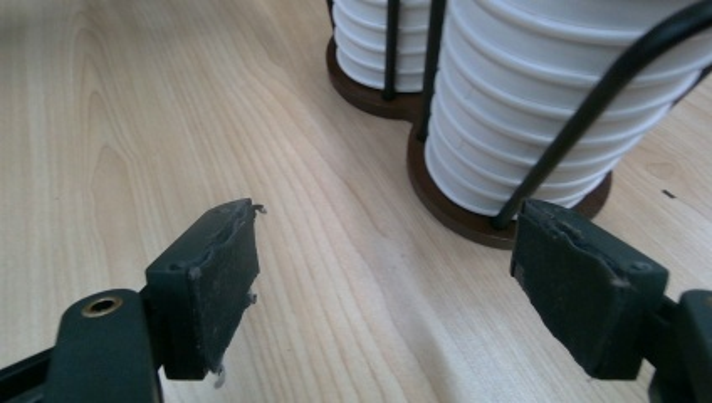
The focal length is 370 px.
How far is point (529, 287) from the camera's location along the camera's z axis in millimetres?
91

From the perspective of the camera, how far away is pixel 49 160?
233mm

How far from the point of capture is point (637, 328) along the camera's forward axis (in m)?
0.07

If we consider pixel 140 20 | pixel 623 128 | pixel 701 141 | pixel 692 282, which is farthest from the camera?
pixel 140 20

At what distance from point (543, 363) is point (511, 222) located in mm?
63

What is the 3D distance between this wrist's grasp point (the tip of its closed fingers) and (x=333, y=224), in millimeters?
86

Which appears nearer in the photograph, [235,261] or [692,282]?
[235,261]

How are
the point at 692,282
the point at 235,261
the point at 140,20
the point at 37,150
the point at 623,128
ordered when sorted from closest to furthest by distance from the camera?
the point at 235,261 < the point at 623,128 < the point at 692,282 < the point at 37,150 < the point at 140,20

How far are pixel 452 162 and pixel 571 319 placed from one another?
99 millimetres

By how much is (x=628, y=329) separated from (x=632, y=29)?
0.238ft

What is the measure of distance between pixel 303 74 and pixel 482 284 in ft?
0.60

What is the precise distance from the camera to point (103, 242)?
0.20 metres

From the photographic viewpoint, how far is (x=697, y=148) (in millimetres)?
207

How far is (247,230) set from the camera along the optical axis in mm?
89

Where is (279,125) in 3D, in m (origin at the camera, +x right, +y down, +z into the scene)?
(-0.049, -0.049, 0.235)

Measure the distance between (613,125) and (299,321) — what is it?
14.6cm

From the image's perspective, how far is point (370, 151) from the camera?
0.22m

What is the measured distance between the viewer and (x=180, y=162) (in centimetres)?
22.5

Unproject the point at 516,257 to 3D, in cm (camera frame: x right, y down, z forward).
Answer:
(4.3, 1.5, 9.7)

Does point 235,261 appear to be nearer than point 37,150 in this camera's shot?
Yes

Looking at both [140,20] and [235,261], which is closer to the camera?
[235,261]

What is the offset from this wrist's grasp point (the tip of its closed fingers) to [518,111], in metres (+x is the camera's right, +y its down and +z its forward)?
(0.045, -0.036, 0.009)

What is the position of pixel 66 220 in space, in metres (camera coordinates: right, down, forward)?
(-0.166, 0.011, 0.208)

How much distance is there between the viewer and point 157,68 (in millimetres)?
273

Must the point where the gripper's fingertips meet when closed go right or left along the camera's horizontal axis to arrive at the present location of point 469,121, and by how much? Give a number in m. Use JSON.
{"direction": "right", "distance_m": 0.035}

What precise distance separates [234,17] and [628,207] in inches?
12.16

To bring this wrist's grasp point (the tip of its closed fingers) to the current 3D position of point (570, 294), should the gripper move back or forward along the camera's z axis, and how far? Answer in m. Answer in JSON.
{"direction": "back", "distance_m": 0.036}
